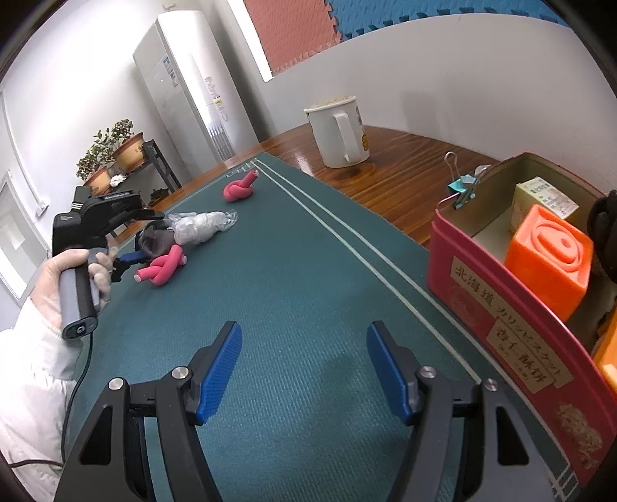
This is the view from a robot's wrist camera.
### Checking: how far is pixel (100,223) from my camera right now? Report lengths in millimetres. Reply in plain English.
The estimated depth of pixel (100,223) from the camera is 207 mm.

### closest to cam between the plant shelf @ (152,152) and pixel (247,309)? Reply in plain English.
Of the two, the plant shelf @ (152,152) and pixel (247,309), the one nearest the camera is pixel (247,309).

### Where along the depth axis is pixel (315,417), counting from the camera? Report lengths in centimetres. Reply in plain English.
In this image, the depth of pixel (315,417) is roughly 12.2 cm.

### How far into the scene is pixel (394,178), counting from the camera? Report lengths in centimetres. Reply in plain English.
The camera sees pixel (394,178) at a depth of 29.3 cm.

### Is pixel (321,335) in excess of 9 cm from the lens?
yep

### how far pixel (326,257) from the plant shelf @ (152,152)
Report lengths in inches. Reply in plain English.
The estimated distance from the plant shelf @ (152,152) to pixel (326,257) is 60.2 in.

